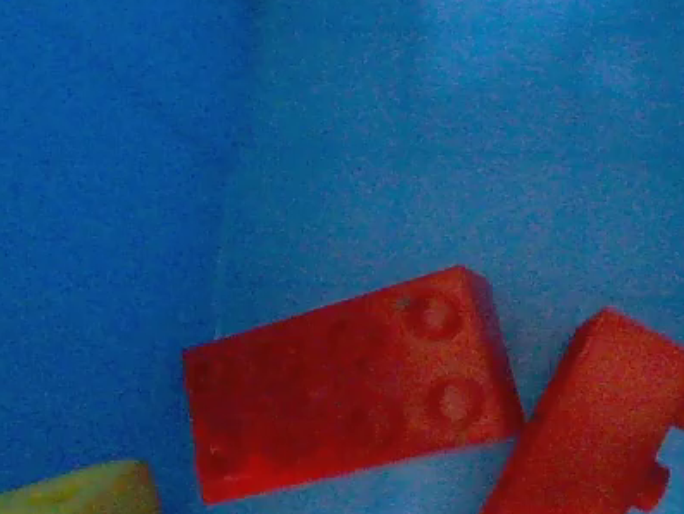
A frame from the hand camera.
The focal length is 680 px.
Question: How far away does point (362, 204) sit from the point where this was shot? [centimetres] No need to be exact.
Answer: That's 16cm.

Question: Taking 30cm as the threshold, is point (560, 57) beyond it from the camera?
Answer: No.

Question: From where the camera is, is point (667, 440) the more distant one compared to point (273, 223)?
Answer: No.

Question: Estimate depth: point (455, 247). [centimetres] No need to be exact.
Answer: Point (455, 247) sits about 16cm away.

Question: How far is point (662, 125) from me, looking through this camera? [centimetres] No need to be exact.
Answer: Maybe 15cm.

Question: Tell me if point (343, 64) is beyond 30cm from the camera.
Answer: No.

